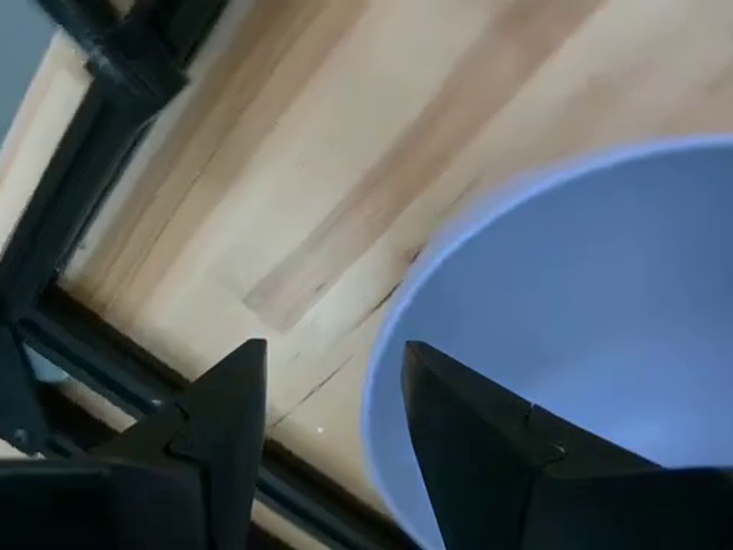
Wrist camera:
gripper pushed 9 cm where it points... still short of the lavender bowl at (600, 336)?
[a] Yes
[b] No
b
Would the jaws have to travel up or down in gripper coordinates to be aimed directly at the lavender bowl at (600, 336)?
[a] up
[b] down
b
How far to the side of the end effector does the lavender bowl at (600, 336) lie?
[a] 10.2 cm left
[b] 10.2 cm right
b
